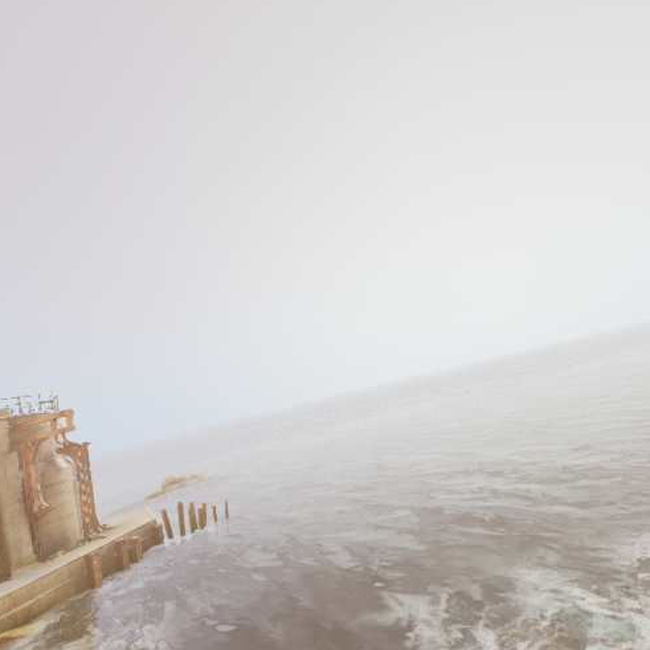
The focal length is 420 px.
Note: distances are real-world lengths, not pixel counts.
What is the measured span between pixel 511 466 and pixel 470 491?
15.2ft

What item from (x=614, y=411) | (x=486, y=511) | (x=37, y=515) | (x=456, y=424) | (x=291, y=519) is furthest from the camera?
(x=456, y=424)

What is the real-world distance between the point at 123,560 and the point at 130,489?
52.4 m

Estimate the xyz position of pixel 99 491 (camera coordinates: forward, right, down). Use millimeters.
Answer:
(75557, -38975, 29088)

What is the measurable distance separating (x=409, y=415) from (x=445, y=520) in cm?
5825

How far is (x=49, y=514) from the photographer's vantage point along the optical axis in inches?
851

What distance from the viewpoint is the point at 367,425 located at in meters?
76.4

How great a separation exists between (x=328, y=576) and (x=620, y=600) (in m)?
10.1

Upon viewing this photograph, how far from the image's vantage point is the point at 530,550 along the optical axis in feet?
49.0

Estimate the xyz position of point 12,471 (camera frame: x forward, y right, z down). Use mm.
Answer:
(20602, -14714, 6962)

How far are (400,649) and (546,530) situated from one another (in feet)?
26.5

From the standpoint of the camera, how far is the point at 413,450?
1571 inches

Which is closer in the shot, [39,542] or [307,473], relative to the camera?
[39,542]

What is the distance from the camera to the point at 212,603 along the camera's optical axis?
17.3 metres

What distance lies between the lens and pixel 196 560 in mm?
23268

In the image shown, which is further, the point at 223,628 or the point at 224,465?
the point at 224,465

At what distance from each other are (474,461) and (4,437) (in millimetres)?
27744

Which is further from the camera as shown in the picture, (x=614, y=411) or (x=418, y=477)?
(x=614, y=411)

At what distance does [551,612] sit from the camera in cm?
1087

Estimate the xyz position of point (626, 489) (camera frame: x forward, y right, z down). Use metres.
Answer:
(18.10, 13.02, 7.09)

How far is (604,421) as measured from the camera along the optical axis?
32.1 meters

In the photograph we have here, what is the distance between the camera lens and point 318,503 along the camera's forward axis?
29.0m

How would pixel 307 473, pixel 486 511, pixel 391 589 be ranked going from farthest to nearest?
pixel 307 473 > pixel 486 511 > pixel 391 589
